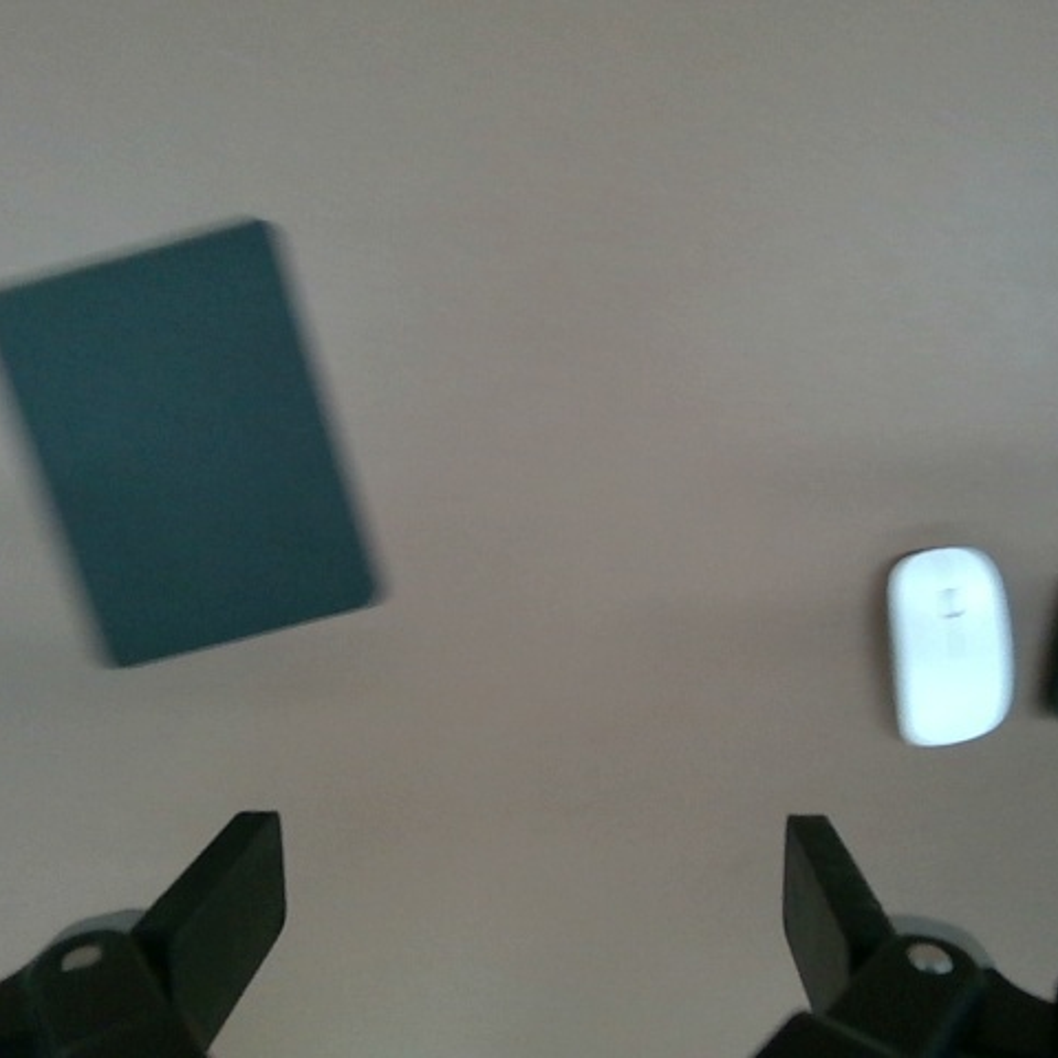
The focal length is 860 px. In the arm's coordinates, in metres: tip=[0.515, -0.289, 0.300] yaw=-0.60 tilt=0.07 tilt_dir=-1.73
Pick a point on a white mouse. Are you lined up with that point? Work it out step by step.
White mouse: at (948, 616)
Going straight down, the gripper lands at: (552, 572)
Gap right in the image: about 0.206 m
Gap up in the image: about -0.024 m
Image right, in the arm's axes = (cos(yaw), sin(yaw)) = (cos(-0.60), sin(-0.60)) = (0.825, -0.565)
Image up, in the arm's axes = (-sin(yaw), cos(yaw)) = (0.565, 0.825)
Move = gap right * image right + gap up * image up = 0.206 * (0.825, -0.565) + (-0.024) * (0.565, 0.825) = (0.156, -0.136) m
New position = tip + move = (0.515, -0.289) + (0.156, -0.136) = (0.671, -0.425) m
Distance to move = sqrt(0.156^2 + (-0.136)^2) = 0.207 m
Lined up (within 0.02 m)? 0.207 >= 0.02, so no
